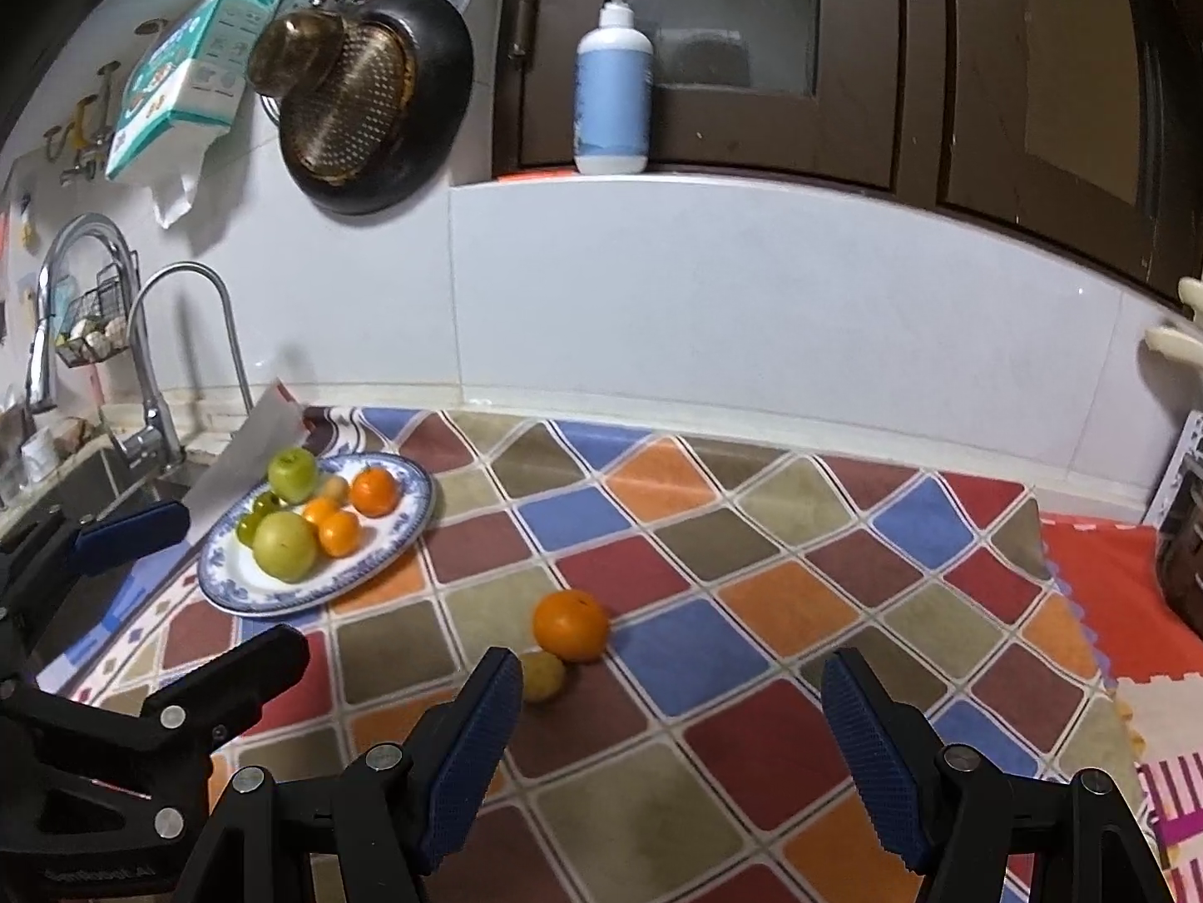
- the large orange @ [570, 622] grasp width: 4 centimeters
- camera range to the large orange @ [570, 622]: 25 centimeters
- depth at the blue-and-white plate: 27 centimeters
